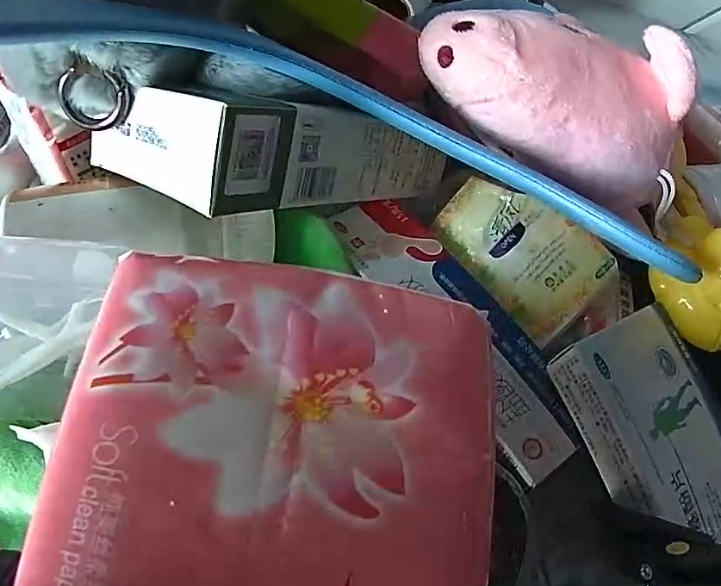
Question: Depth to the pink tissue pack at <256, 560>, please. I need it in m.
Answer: about 0.077 m

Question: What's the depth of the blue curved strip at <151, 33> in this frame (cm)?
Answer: about 12.4 cm

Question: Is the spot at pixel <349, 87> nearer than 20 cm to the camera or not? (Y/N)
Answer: Y

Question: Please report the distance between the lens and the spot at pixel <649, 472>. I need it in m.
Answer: about 0.150 m

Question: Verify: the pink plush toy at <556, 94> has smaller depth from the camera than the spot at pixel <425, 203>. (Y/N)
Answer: Y

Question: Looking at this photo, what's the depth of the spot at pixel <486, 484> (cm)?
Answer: about 9.6 cm

